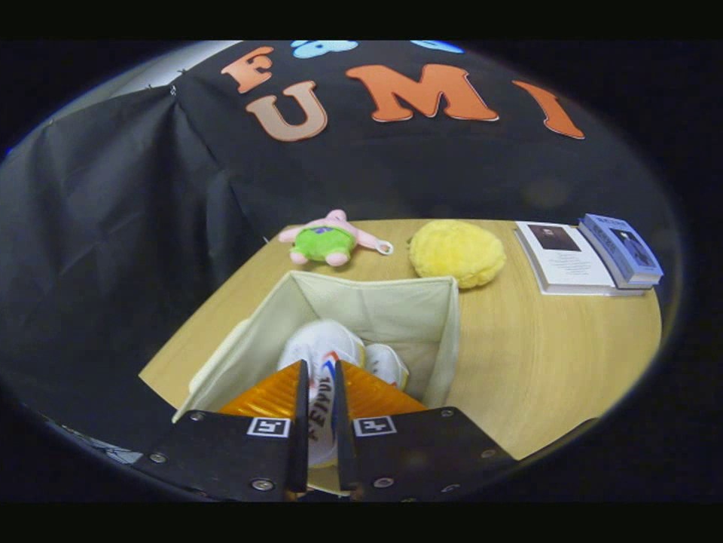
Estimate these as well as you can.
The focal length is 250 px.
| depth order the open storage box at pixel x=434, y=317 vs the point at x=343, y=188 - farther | the point at x=343, y=188 |
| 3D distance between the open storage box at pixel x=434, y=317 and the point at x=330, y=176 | 25.5 inches |
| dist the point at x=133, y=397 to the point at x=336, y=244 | 38.6 inches |
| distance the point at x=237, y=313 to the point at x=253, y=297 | 2.2 inches |
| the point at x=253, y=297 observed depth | 19.5 inches |
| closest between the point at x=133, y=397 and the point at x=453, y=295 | the point at x=453, y=295 |
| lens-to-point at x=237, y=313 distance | 18.1 inches |
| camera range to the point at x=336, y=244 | 18.9 inches |
